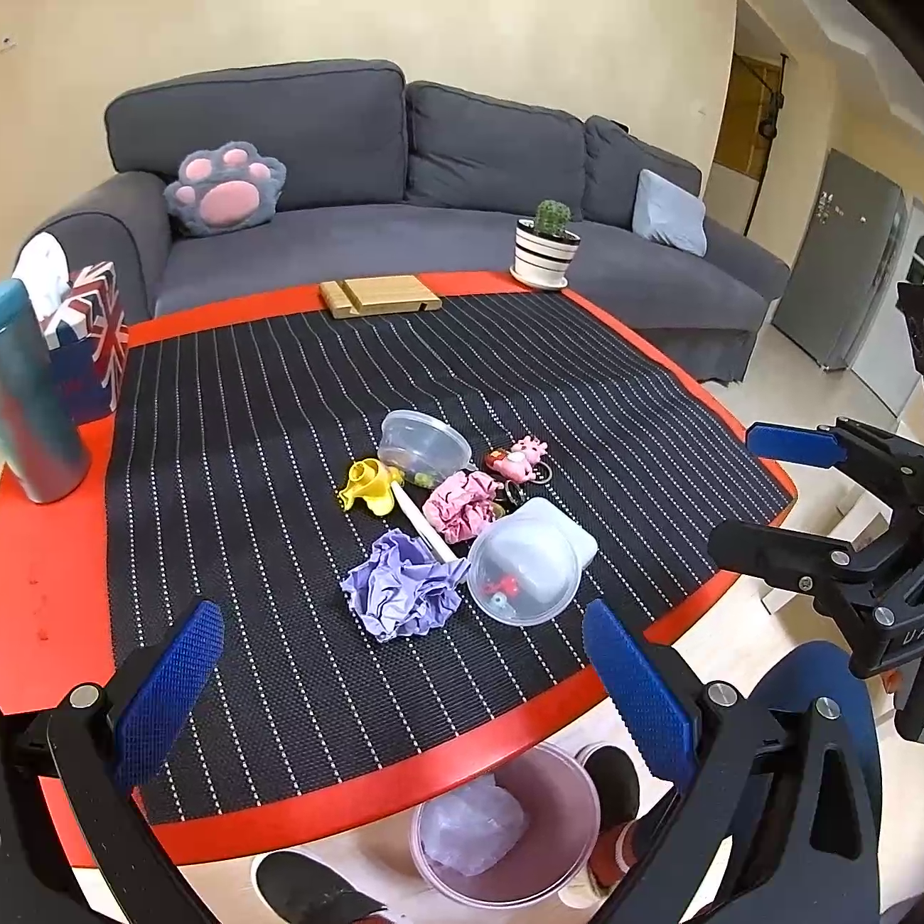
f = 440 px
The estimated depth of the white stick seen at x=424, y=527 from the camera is 24.4 centimeters.
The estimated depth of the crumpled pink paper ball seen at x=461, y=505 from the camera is 23.8 centimeters.
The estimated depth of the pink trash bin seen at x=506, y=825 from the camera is 46.4 centimeters.
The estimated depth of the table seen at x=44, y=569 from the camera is 21.5 centimeters.
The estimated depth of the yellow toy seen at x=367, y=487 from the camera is 26.5 centimeters.
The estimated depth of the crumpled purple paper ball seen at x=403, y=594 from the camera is 20.4 centimeters.
